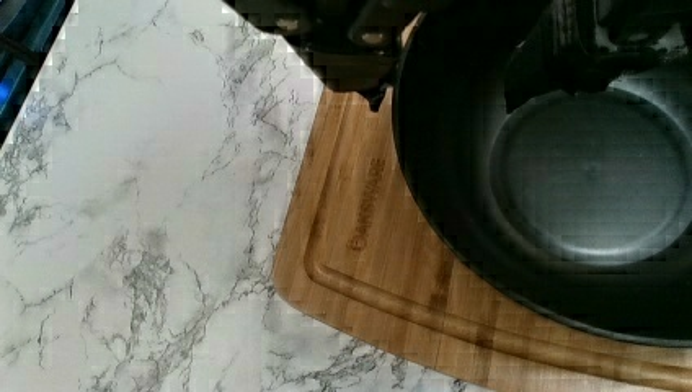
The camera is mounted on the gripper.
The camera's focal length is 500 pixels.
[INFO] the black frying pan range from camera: 22.9 centimetres
